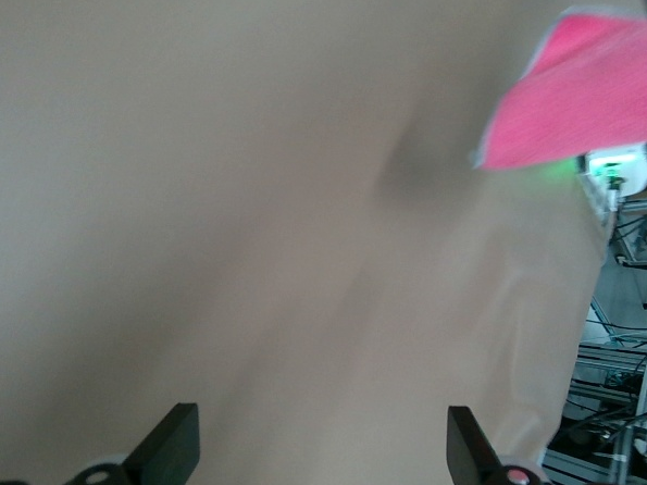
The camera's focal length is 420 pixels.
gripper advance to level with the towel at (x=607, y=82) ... 0.186 metres
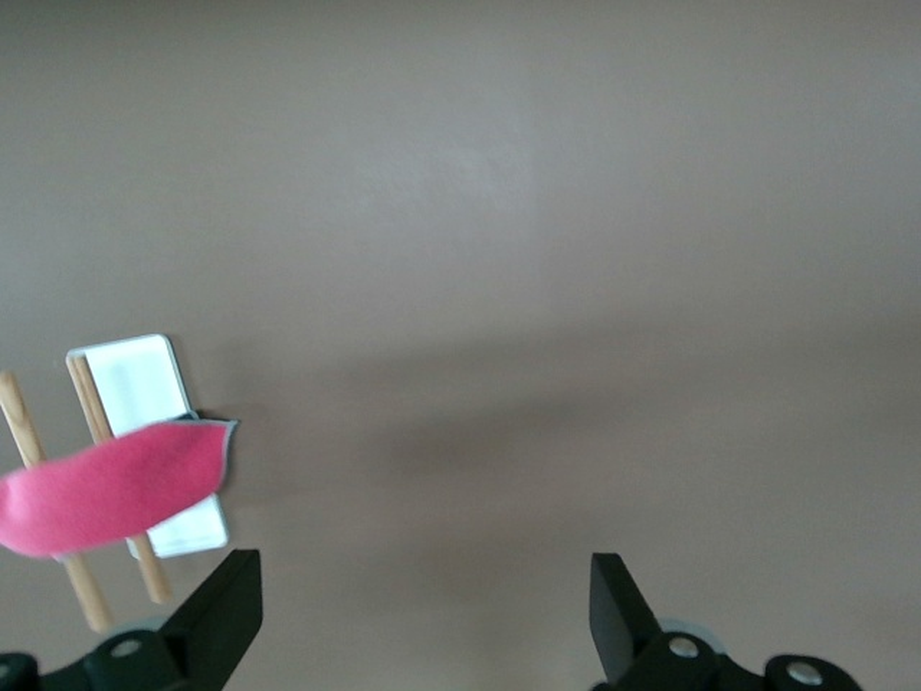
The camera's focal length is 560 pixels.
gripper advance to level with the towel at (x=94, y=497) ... 0.291 metres
